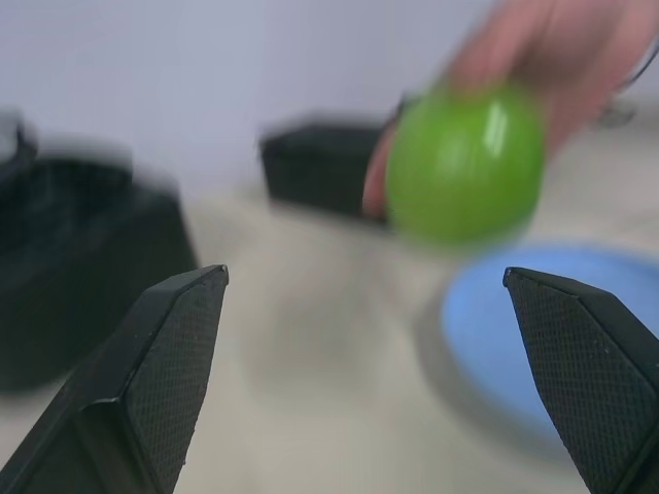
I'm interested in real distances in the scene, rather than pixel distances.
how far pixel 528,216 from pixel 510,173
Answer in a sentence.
From pixel 528,216 to pixel 510,173 it is 2.8 centimeters.
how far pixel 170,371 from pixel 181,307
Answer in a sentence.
From pixel 170,371 to pixel 181,307 it is 1.1 centimeters.
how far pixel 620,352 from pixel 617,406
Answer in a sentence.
From pixel 620,352 to pixel 617,406 it is 0.9 centimeters.
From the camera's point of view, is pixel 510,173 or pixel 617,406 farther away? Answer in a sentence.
Between pixel 617,406 and pixel 510,173, the more distant from the lens is pixel 510,173.
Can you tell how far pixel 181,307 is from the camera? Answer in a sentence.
In this image, the depth of pixel 181,307 is roughly 7.4 centimeters.
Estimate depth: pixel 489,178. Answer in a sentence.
The distance between the lens and pixel 489,178 is 15.4 centimeters.
